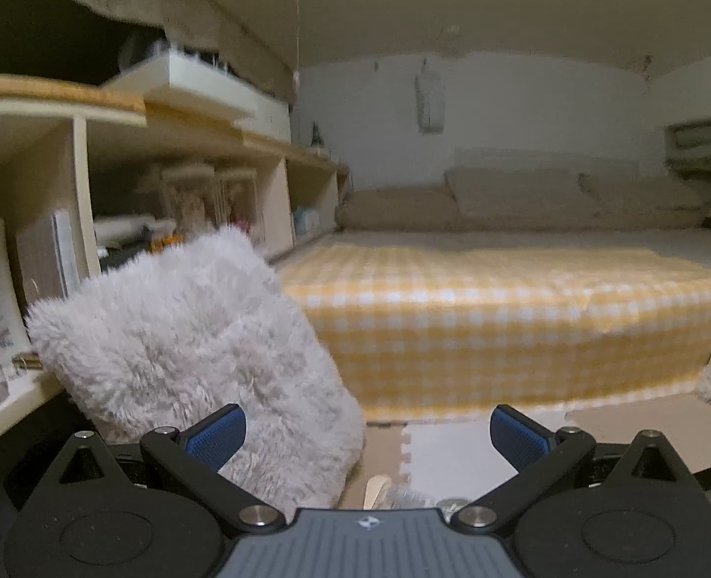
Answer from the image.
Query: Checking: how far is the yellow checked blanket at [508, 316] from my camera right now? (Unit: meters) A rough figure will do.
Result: Around 0.50 m.
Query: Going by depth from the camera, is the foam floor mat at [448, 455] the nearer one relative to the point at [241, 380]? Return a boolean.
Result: False
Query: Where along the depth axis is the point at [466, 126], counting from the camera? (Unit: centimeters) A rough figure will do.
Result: Around 175 cm.
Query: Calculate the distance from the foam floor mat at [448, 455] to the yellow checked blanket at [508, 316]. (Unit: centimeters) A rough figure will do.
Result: Around 22 cm.
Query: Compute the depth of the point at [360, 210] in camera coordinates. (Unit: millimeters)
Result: Around 1594 mm.
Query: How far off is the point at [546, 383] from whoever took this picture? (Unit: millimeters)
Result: Around 534 mm.
